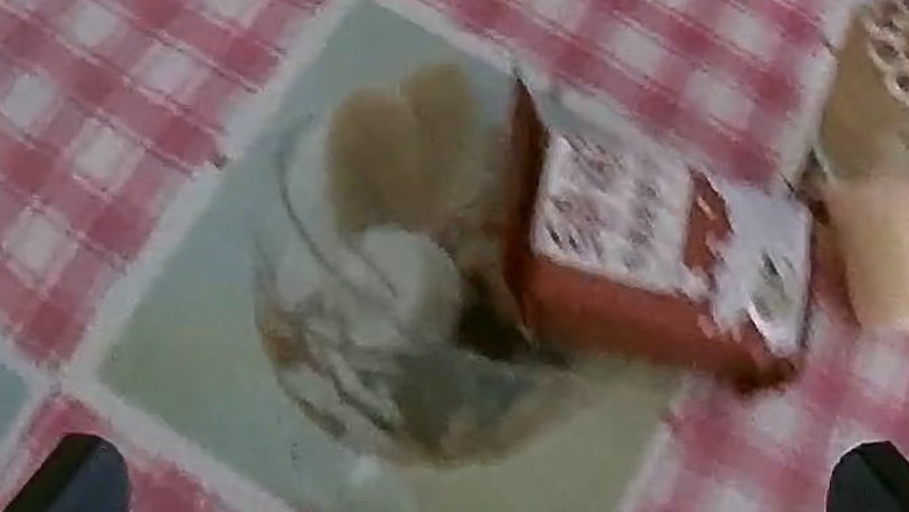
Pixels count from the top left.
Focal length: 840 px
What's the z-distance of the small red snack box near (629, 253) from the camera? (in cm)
17.3 cm
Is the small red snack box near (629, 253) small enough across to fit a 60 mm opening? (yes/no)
yes
